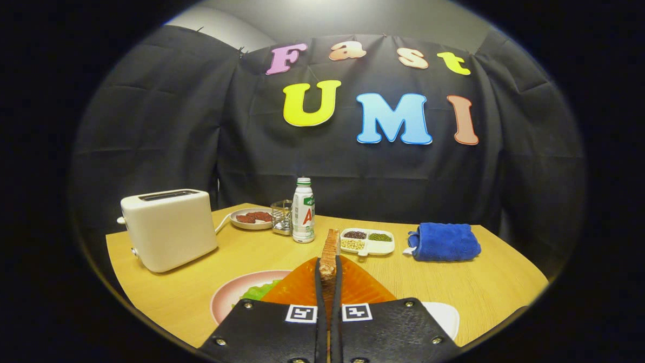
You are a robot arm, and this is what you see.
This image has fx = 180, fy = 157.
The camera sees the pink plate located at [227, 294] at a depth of 19.9cm.
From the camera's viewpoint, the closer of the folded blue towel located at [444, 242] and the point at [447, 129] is the folded blue towel located at [444, 242].
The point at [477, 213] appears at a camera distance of 61.7cm.
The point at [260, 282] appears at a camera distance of 25.7cm.
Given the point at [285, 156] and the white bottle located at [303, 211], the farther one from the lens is the point at [285, 156].
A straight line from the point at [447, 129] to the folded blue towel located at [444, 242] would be 62.7cm long.
